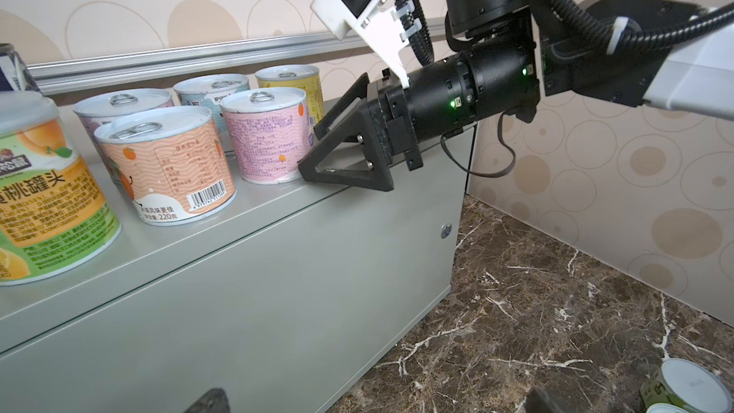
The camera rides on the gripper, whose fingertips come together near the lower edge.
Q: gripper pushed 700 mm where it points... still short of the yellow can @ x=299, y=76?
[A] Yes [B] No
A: B
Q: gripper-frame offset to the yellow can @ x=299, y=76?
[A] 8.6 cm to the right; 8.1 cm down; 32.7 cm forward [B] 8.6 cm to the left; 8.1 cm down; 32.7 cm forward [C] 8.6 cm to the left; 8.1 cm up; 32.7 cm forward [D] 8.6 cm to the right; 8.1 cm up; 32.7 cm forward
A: C
